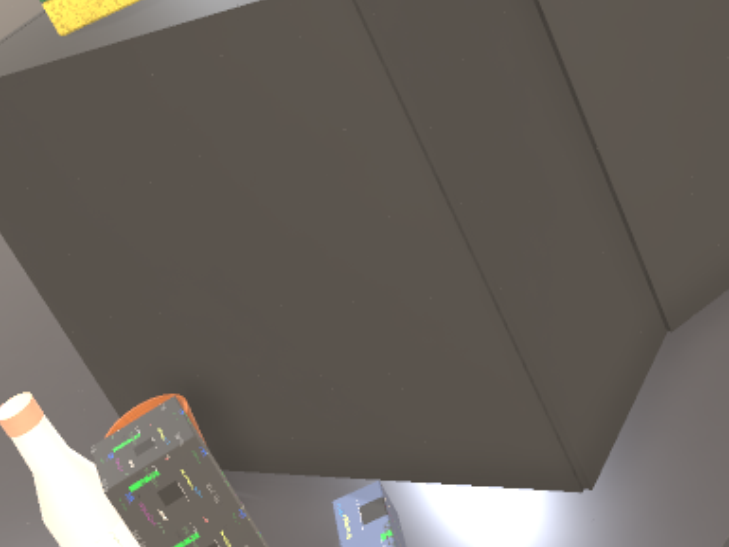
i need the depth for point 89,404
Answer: 135.0 cm
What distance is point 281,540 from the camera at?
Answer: 99.0 cm
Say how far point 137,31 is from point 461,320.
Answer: 30.7 cm
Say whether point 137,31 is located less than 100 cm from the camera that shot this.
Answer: yes
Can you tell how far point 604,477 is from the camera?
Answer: 89.0 cm
